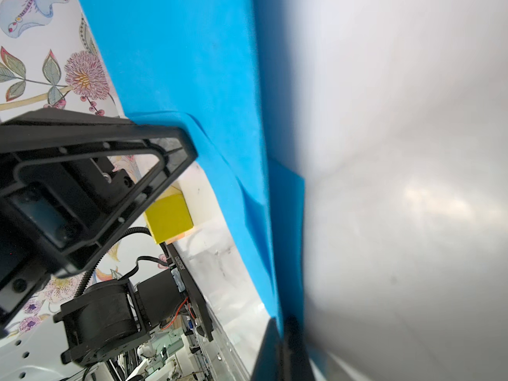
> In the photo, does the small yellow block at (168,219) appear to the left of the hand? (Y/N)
Y.
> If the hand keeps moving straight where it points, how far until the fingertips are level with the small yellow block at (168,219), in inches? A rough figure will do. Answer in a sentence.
Looking down the gripper's axis, the fingertips are behind the small yellow block at (168,219) by 4 in.
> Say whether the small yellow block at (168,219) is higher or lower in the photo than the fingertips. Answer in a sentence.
In the photo, the small yellow block at (168,219) appears higher than the fingertips.
